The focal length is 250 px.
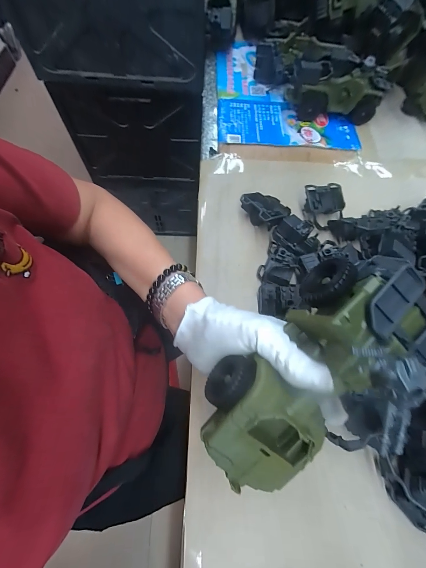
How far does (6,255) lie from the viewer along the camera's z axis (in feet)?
0.595

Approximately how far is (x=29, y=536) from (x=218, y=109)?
67.3cm

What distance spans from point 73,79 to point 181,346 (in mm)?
776

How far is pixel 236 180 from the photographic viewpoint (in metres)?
0.454

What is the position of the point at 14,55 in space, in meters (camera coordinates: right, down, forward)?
(-1.213, -1.400, 1.534)

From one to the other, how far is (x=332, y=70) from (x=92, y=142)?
2.259ft

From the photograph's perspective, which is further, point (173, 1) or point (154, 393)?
point (173, 1)

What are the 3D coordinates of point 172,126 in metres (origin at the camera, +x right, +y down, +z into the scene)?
(-0.121, -0.477, 0.760)

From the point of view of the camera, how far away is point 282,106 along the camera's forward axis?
55.1cm

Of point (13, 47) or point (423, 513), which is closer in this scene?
point (423, 513)

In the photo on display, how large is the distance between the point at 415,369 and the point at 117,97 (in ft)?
2.816

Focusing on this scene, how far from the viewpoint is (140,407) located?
32.7cm

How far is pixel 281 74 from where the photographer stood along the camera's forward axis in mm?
544

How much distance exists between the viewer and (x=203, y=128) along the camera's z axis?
0.525 metres

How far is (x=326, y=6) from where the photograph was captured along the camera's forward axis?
1.645ft

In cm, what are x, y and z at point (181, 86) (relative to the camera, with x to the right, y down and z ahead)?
(-8.3, -51.8, 65.8)

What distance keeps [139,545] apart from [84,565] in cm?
16.4

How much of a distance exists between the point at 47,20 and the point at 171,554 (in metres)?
1.487

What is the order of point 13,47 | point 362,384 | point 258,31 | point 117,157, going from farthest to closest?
point 13,47, point 117,157, point 258,31, point 362,384

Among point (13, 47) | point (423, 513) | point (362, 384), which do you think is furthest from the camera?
point (13, 47)

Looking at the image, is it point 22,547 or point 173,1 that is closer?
point 22,547

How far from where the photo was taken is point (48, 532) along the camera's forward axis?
17.1cm

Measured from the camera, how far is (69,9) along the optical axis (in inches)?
20.45
